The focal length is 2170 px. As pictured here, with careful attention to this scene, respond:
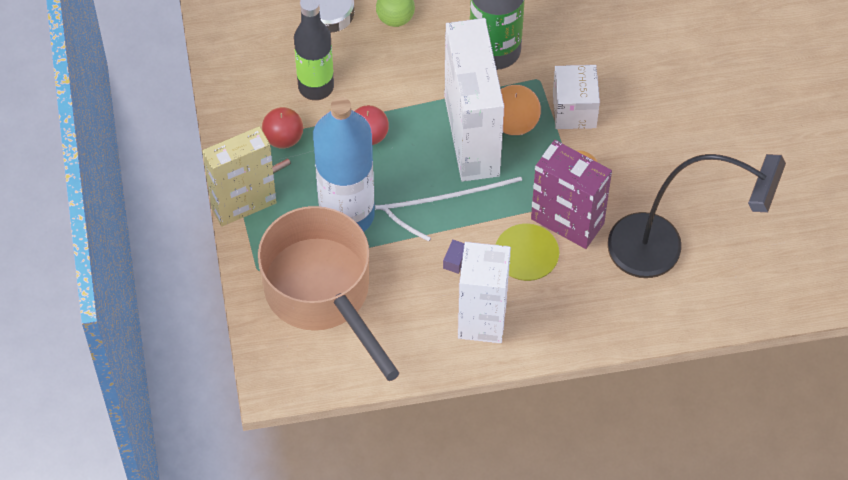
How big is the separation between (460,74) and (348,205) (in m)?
0.266

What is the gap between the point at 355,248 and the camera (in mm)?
3401

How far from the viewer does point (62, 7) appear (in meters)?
3.199

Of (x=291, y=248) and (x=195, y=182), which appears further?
(x=195, y=182)

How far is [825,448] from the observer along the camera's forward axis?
3978 mm

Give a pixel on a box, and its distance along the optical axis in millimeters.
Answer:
[473, 99], 3320 millimeters

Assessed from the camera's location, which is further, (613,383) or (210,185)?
(613,383)

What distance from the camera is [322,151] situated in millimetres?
3241

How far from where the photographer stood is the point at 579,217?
3358mm

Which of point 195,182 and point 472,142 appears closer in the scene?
point 472,142

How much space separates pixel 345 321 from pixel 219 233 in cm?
25.8

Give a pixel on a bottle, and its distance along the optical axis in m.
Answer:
[345, 163], 3.248 m

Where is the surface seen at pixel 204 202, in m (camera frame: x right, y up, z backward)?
(-0.430, 0.073, -4.239)

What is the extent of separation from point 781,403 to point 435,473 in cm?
65.9

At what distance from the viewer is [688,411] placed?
158.08 inches

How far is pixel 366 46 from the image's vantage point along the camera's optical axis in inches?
142.57

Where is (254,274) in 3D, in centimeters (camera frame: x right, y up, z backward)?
(-26.6, -5.4, -340.4)

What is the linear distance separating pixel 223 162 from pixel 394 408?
87.5cm

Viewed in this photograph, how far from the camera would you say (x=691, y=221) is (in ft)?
11.328
